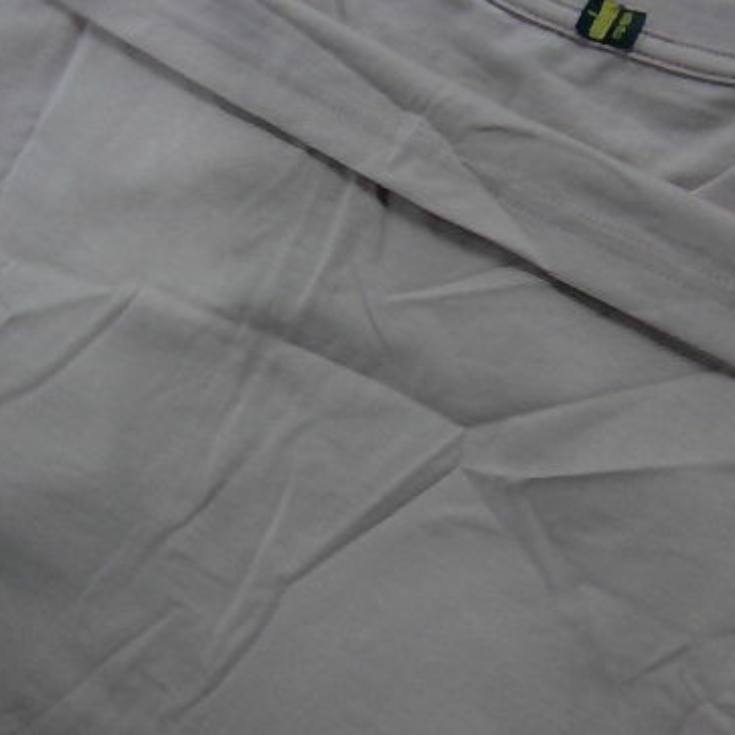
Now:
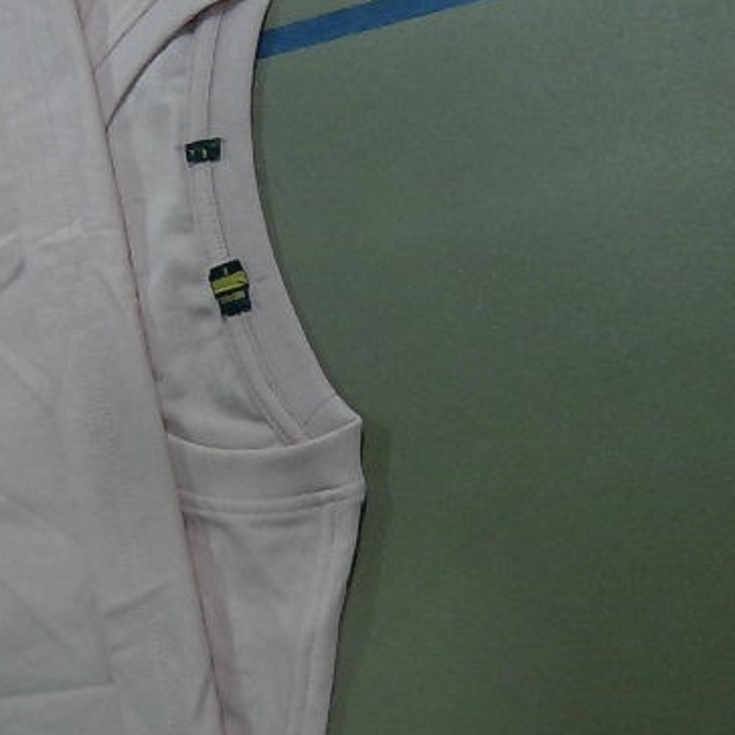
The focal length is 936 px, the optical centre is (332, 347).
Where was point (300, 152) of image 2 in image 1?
out of view
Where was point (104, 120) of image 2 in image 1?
out of view
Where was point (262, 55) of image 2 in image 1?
out of view
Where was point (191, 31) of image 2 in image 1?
out of view
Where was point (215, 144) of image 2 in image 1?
out of view
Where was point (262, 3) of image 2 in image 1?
out of view
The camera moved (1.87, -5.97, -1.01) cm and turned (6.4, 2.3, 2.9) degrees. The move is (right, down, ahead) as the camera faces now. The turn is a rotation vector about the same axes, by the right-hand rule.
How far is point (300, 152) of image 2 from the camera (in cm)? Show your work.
In image 1: out of view, so can't triangulate
Estimated depth ≈ 31.3 cm
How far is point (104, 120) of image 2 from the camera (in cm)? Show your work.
In image 1: out of view, so can't triangulate
Estimated depth ≈ 33.5 cm
